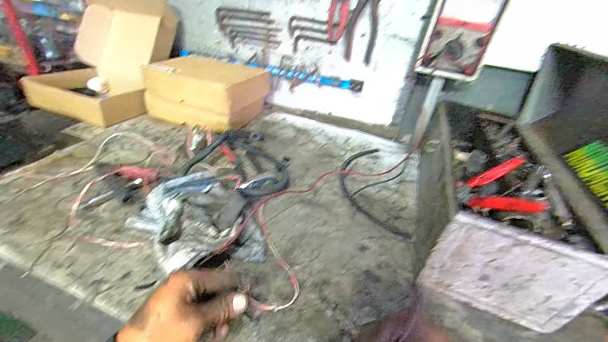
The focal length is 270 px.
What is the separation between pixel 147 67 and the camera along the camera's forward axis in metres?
0.710

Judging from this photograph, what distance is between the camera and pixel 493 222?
32.9 cm

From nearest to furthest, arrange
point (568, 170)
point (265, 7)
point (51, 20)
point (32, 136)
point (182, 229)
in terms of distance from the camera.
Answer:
point (182, 229) → point (568, 170) → point (32, 136) → point (265, 7) → point (51, 20)

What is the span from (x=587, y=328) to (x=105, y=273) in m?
0.695

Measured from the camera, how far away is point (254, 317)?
350 mm

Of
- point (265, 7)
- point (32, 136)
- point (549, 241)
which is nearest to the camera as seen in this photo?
point (549, 241)

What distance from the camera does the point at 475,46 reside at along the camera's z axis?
0.528 meters

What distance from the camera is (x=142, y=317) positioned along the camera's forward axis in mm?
251

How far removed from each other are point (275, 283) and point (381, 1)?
666mm

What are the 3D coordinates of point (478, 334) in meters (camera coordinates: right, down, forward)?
(0.233, 0.218, 0.360)

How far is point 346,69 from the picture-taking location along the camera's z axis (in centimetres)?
76.2

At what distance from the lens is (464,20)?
1.684 ft

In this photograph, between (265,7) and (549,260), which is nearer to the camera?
(549,260)

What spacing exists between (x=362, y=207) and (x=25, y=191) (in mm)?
637

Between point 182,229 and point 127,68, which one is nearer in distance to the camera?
point 182,229

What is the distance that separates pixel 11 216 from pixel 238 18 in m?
0.690

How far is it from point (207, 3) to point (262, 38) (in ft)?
0.625

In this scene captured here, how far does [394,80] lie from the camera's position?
2.426 feet

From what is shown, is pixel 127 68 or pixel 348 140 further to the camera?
pixel 127 68

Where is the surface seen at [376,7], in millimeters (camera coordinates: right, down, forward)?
(173, -391, 648)

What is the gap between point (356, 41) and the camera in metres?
0.709

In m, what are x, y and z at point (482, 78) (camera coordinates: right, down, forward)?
(0.470, -0.244, 0.712)

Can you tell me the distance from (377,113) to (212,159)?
19.24 inches
